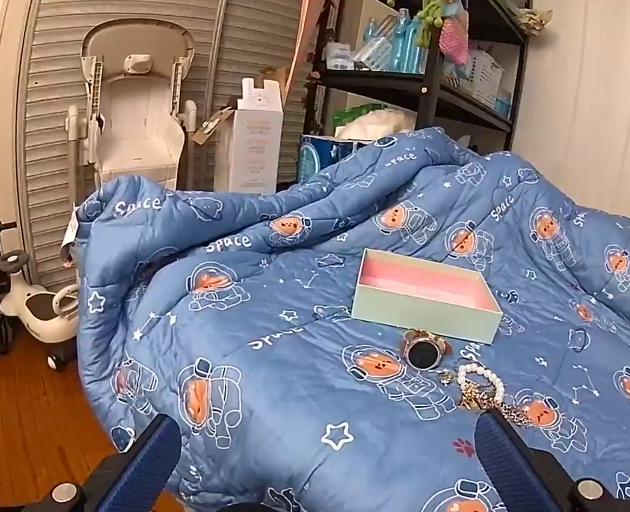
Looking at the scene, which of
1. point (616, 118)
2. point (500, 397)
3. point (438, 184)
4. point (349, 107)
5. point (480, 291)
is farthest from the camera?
point (349, 107)

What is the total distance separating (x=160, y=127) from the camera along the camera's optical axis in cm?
140.4

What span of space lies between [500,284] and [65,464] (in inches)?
44.86

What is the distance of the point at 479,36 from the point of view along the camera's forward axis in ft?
4.61

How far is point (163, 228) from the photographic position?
479 mm

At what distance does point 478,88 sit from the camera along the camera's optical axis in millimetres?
1186

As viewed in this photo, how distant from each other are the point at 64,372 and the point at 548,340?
4.515ft

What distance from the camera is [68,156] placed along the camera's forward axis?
3.807ft

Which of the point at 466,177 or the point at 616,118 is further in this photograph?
the point at 616,118

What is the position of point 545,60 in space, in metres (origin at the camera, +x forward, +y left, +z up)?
(1.254, -1.005, 0.928)

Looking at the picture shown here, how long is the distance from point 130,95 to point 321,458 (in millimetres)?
1535

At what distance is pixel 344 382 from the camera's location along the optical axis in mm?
337

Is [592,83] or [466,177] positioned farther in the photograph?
[592,83]

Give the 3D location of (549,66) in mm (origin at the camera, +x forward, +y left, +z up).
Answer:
(1250, -1015, 896)

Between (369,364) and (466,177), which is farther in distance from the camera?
(466,177)

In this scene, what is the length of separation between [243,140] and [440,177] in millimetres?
444

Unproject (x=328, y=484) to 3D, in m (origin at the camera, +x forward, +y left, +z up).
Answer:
(0.241, -0.009, -0.172)

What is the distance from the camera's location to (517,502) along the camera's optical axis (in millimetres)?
66

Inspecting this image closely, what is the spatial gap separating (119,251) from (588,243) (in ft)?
2.80

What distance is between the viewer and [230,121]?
83.1cm

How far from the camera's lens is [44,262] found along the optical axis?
1.29 metres

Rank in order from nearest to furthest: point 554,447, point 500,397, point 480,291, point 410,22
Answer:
point 554,447
point 500,397
point 480,291
point 410,22

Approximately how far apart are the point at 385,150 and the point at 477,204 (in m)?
0.24
